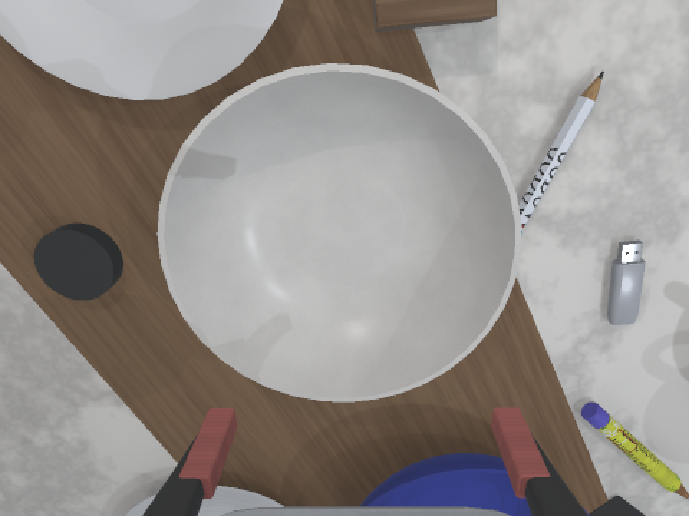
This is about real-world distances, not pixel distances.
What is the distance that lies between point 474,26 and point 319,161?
103 mm

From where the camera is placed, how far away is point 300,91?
20.9 cm

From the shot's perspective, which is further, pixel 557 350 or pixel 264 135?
pixel 557 350

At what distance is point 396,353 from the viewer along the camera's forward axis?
0.879 feet

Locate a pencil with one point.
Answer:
(559, 149)

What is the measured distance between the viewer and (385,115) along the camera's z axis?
225 mm

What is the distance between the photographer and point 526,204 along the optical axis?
0.254m

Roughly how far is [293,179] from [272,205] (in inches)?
0.77

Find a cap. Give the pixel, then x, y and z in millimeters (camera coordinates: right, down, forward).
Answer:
(78, 261), at (-151, 2, 269)

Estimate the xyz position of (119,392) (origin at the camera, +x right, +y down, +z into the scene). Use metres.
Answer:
(-0.152, 0.091, 0.320)

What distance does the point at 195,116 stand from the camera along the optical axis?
248mm

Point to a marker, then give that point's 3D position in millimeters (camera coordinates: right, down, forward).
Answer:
(633, 449), at (202, 133, 314)

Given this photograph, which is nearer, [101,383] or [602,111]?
[602,111]

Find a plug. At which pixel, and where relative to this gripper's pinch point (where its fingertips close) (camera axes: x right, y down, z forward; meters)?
(626, 284), offset (0.163, -0.034, 0.127)

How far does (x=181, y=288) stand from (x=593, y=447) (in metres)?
0.307

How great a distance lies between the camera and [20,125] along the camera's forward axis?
9.96 inches

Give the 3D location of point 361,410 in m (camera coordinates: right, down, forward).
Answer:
(0.012, 0.107, 0.322)

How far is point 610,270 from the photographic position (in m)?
0.277

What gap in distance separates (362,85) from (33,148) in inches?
7.28

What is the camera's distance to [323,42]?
0.232 m

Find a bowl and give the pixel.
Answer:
(339, 232)
